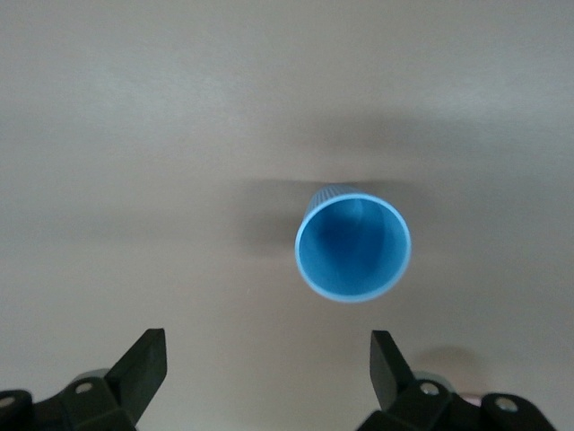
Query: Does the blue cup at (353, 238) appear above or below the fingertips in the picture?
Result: above
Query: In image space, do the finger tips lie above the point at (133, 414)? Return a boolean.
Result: true
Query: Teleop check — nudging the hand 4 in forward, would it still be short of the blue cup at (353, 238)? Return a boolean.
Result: true
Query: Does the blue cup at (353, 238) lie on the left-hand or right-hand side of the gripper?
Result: right
